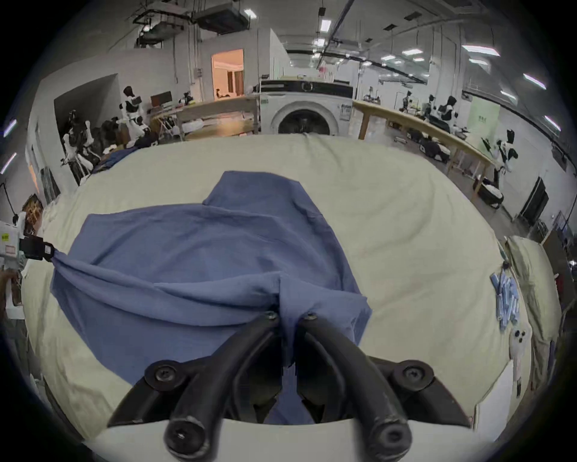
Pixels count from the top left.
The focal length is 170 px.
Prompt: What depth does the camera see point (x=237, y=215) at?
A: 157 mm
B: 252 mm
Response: B

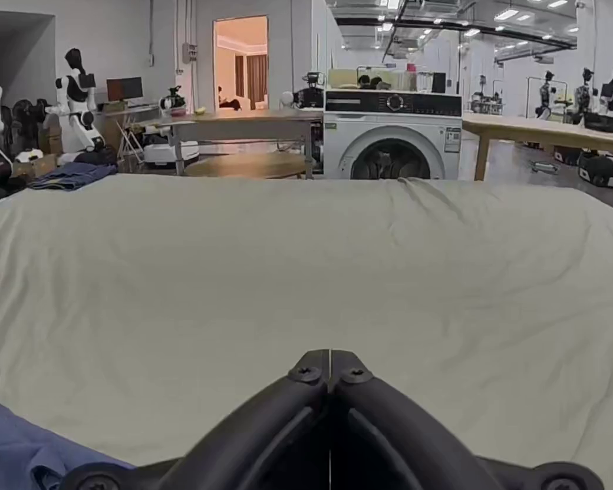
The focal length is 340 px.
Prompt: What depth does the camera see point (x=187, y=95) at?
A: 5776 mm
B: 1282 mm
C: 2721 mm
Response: A

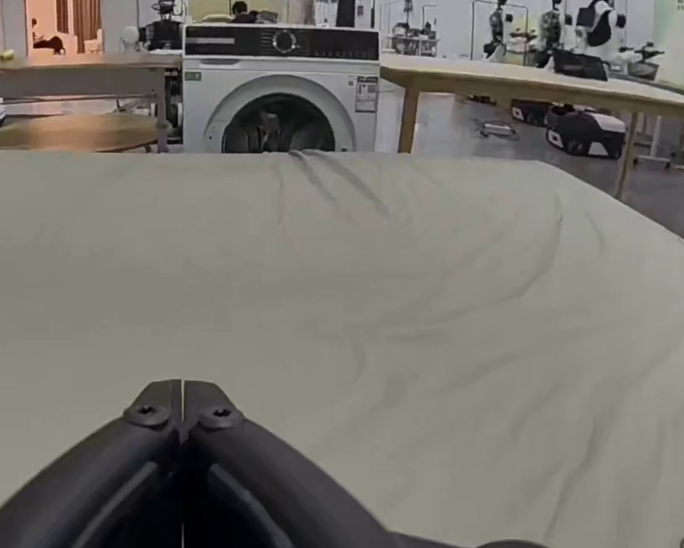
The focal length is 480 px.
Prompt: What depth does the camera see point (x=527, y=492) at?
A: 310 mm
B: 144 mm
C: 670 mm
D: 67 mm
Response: A

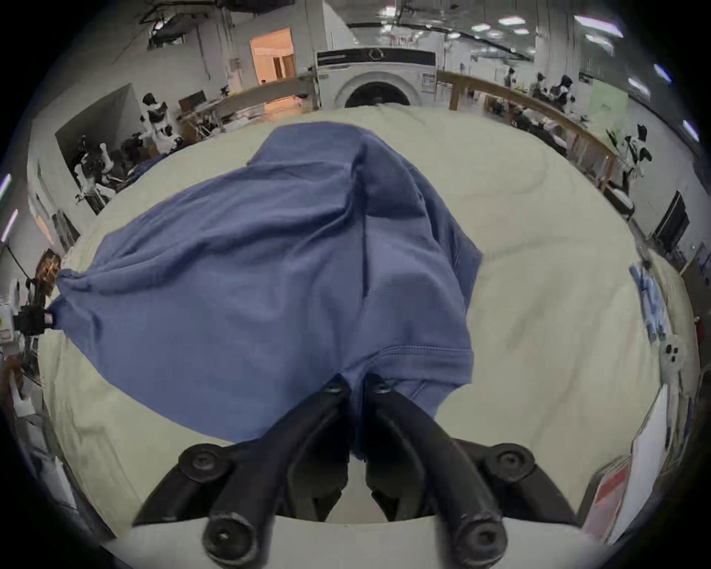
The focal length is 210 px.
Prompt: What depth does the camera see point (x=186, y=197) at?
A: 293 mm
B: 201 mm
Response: A

